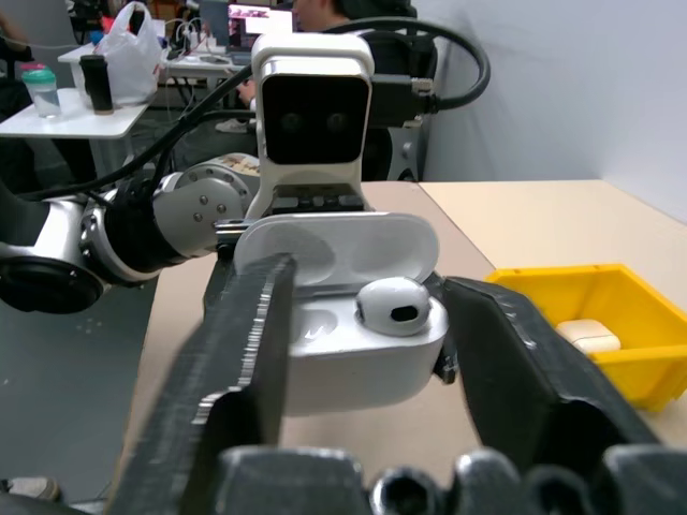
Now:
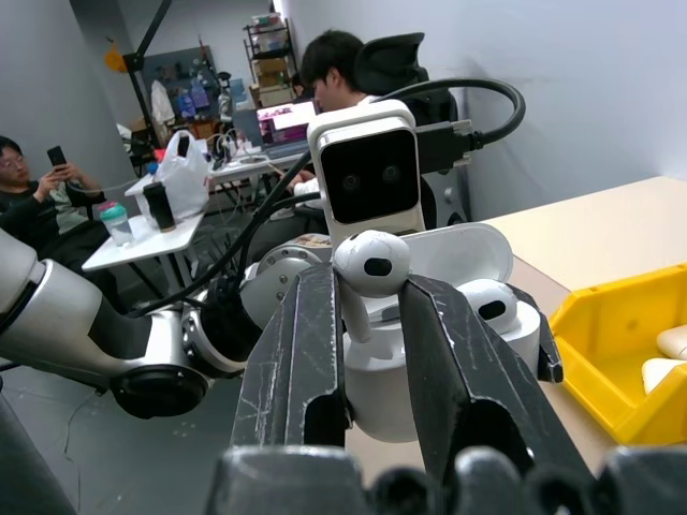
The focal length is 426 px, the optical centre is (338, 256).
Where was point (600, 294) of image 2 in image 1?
[521, 277]
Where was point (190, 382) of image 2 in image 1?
[83, 283]
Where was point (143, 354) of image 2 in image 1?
[32, 243]
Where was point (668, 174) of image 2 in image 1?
[607, 179]
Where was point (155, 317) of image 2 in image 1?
[53, 205]
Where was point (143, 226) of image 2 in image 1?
[74, 102]
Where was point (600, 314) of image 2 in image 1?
hidden
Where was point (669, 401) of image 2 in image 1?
hidden
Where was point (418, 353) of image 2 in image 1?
on the gripper
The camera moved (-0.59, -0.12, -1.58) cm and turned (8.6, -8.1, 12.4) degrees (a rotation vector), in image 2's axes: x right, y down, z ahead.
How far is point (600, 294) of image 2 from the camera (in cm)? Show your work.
In image 1: (521, 277)
Lens distortion: small
Corrected for the turn = (521, 277) rotated by (-8.6, 8.1, -12.4) degrees = (607, 295)
Disparity in x = 607 - 600 = 7 px, too small to triangulate
Depth ≈ 34.2 cm
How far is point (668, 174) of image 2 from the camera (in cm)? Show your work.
In image 1: (607, 179)
Lens distortion: small
Corrected for the turn = (607, 179) rotated by (-8.6, 8.1, -12.4) degrees = (672, 172)
Disparity in x = 672 - 668 = 4 px, too small to triangulate
Depth ≈ 75.9 cm
